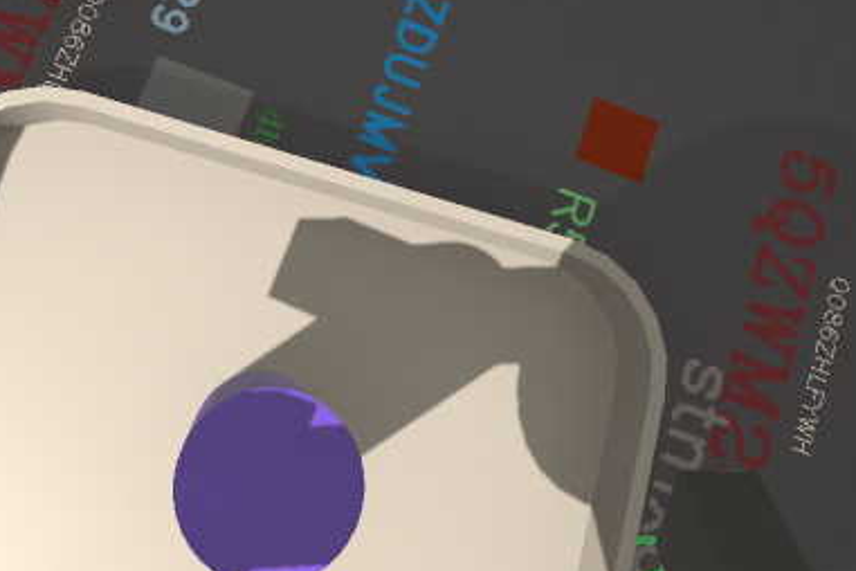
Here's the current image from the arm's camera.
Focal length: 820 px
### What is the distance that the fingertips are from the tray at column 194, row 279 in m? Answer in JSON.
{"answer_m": 0.094}

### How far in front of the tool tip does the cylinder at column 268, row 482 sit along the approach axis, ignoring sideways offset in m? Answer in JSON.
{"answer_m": 0.016}

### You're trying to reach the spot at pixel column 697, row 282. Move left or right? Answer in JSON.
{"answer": "right"}

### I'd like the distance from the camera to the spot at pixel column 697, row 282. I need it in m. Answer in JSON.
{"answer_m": 0.225}

